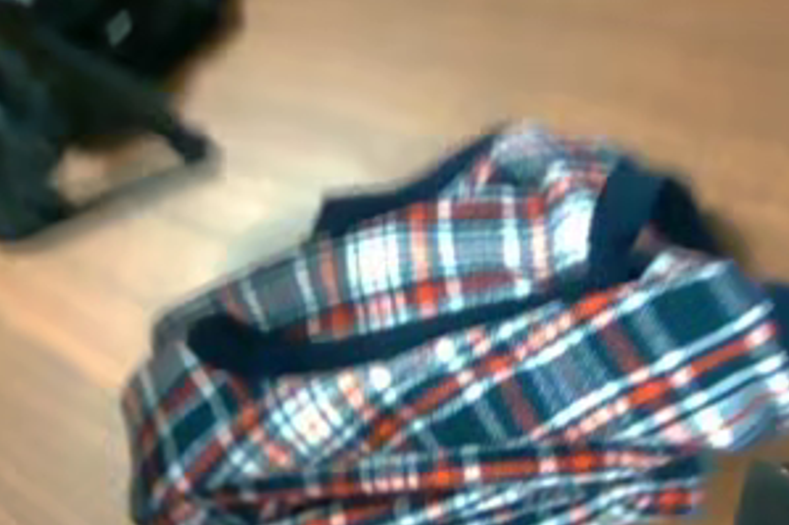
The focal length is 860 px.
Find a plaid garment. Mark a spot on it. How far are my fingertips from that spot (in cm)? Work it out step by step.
Where the fingertips would meet: at (342, 499), depth ≈ 9.5 cm
Plaid garment: at (455, 389), depth ≈ 30.3 cm
Ahead = object depth - fingertip depth = 30.3 - 9.5 = 20.8 cm
Right of the fingertips ≈ 3.9 cm
Down from the fingertips ≈ 3.7 cm
Straight-line distance = √(ahead² + right² + down²) = √(20.8² + 3.9² + 3.7²) = 21.5 cm
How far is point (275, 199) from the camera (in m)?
0.496
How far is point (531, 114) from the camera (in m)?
0.449
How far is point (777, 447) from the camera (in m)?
0.327
